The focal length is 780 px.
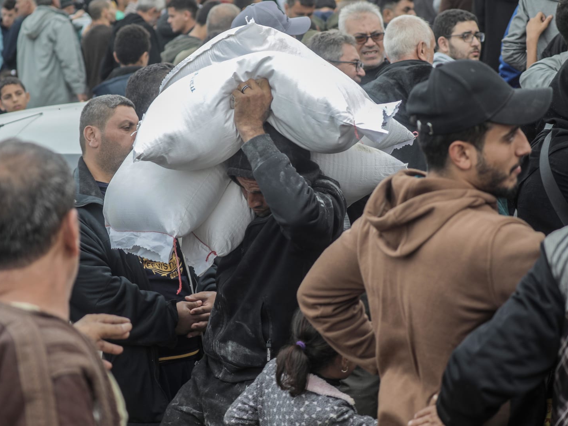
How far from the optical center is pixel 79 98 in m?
9.52

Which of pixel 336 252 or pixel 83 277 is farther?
pixel 83 277

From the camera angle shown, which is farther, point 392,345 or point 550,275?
point 392,345

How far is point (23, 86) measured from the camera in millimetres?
8350

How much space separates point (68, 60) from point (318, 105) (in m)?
7.32

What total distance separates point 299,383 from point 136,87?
276 cm

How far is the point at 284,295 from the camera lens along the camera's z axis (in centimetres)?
302

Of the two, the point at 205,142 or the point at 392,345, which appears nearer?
the point at 392,345

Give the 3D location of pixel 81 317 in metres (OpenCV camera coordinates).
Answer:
(-0.93, 0.48, 3.57)

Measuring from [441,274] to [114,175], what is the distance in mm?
1672

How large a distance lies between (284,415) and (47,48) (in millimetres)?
7615

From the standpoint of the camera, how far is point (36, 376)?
5.03 feet

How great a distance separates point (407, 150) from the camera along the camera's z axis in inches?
176

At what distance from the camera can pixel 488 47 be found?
6739 millimetres

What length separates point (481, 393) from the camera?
1830mm

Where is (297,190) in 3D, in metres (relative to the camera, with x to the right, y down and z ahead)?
(0.05, -0.08, 2.72)

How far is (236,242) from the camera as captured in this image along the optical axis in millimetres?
3122

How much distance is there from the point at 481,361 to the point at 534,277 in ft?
0.76

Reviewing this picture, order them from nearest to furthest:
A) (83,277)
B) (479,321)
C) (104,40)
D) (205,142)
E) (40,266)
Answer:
(40,266) → (479,321) → (205,142) → (83,277) → (104,40)

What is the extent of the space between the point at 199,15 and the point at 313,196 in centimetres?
580

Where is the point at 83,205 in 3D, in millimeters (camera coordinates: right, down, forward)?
(-927, -34, 3624)

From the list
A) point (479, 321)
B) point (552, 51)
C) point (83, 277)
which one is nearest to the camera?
point (479, 321)

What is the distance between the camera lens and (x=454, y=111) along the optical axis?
2041 millimetres
